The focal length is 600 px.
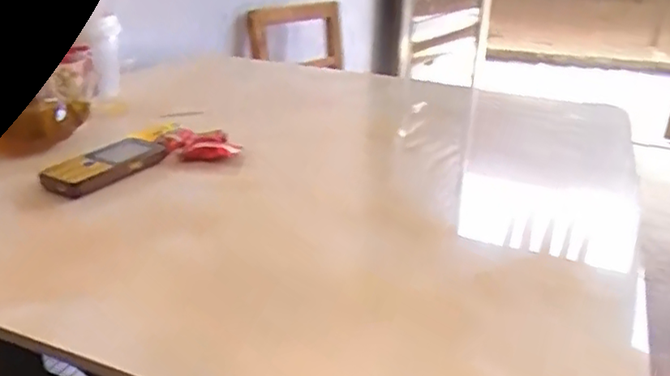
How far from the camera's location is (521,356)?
37.0cm

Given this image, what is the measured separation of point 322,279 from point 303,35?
119.6 centimetres

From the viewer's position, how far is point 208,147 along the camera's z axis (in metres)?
0.678

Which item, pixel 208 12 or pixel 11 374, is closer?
pixel 11 374

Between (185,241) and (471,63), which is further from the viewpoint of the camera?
(471,63)

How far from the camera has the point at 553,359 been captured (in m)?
0.355

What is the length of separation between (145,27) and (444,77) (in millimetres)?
1662

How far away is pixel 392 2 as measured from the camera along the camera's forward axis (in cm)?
223.3

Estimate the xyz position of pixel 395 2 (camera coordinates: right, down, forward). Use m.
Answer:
(0.224, -0.691, 2.232)

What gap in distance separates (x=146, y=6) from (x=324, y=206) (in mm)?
800

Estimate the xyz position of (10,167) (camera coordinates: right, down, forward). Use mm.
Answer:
(-382, -24, 709)

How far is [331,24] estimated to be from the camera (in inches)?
62.65

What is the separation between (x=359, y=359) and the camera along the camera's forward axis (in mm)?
459

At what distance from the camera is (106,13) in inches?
32.51

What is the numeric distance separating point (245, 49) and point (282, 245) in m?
0.944

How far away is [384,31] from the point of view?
2.342m

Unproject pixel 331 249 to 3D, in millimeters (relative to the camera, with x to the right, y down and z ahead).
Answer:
(-3, 51, 496)

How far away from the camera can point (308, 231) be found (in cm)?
51.1

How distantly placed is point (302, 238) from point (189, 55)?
2.289 feet

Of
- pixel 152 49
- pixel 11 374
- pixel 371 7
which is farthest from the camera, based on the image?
pixel 371 7

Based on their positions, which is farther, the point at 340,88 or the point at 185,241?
the point at 340,88

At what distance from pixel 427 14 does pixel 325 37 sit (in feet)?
2.498

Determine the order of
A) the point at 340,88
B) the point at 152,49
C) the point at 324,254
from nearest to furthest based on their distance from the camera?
the point at 324,254, the point at 340,88, the point at 152,49
